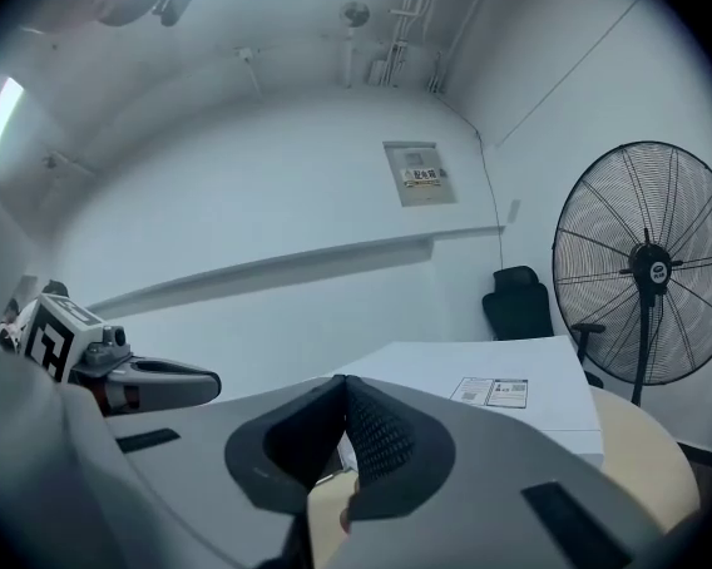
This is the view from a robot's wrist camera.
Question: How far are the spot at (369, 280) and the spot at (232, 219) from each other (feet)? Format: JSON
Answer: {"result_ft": 3}

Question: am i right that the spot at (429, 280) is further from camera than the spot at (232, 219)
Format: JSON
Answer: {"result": true}

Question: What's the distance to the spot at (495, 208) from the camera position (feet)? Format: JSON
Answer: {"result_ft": 4}

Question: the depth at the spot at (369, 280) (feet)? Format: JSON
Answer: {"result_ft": 4}

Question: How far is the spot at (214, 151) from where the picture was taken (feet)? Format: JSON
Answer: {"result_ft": 3}

